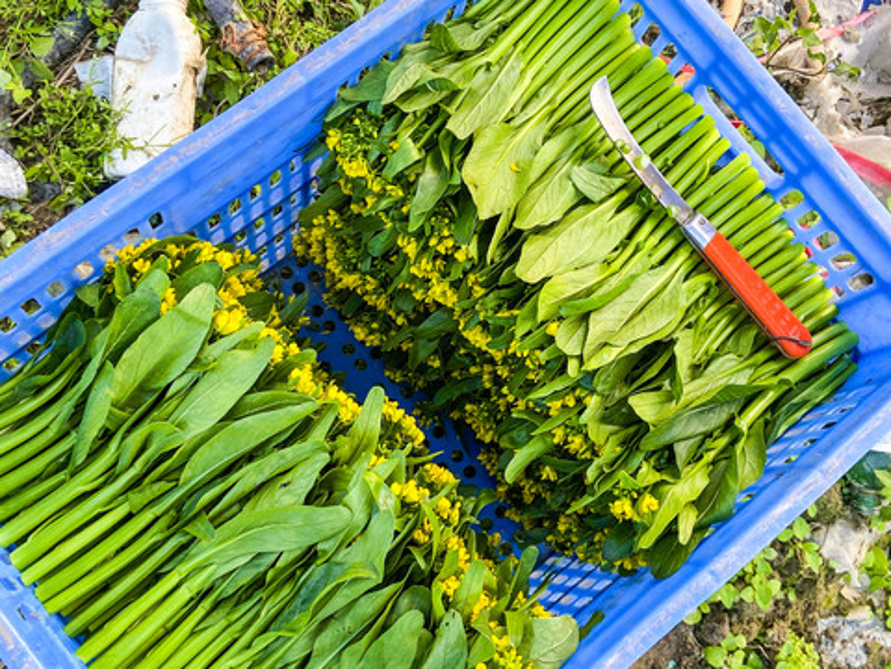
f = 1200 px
The breadth of the orange knife handle is about 1.9 cm.
The length of the knife is about 20.5 cm.
The estimate for the length of the orange knife handle is 10.5 cm.
